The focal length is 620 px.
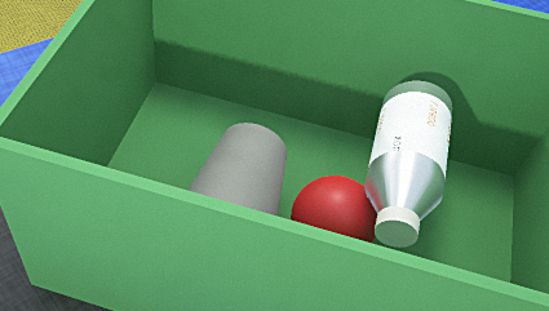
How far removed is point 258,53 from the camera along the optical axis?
580mm

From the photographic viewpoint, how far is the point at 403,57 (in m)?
0.545

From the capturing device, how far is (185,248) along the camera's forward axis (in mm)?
374

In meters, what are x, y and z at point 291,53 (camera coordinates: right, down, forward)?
(0.014, -0.091, 0.571)

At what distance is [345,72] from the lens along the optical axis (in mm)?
571

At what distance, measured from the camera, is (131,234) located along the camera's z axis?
37.9 cm

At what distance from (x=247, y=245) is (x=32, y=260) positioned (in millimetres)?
187

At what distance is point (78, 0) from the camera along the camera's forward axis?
187.0 cm

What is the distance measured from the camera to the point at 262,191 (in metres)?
0.471

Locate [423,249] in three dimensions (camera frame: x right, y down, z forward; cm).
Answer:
(12.7, 8.2, 54.1)

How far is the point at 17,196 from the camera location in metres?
0.382

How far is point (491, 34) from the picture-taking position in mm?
510

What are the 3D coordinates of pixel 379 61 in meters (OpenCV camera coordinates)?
(0.089, -0.081, 0.554)
